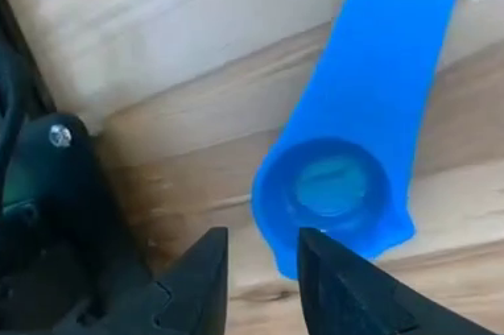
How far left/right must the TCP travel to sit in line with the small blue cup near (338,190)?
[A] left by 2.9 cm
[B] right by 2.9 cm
B
